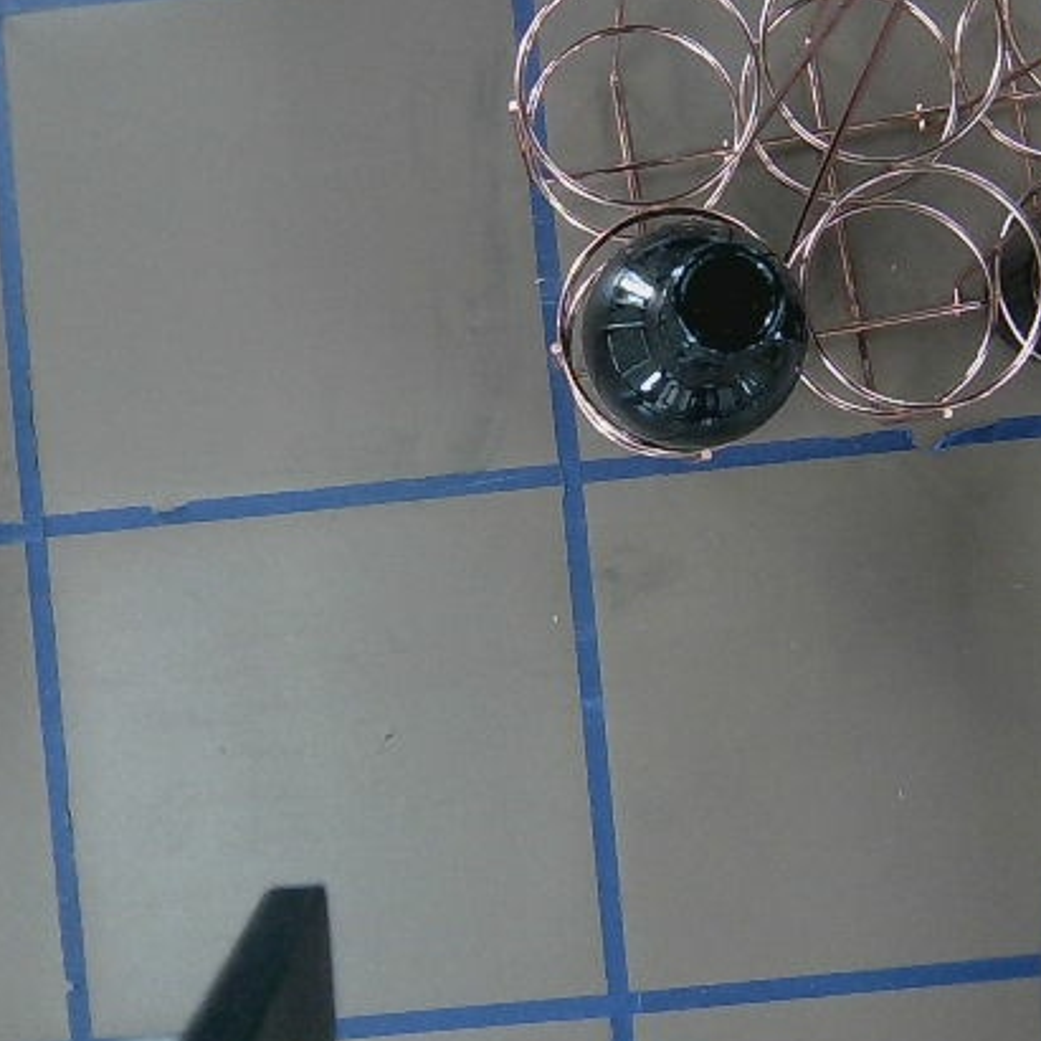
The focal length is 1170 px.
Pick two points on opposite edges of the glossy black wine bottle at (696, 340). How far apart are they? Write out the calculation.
Real size ≈ 6.9 cm
Endpoints: (613, 257), (771, 415)
Size in pixels = sqrt((771 - 613)^2 + (415 - 257)^2) = 223 px
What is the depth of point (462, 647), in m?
0.527
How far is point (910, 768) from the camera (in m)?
0.522
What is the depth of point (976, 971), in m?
0.521
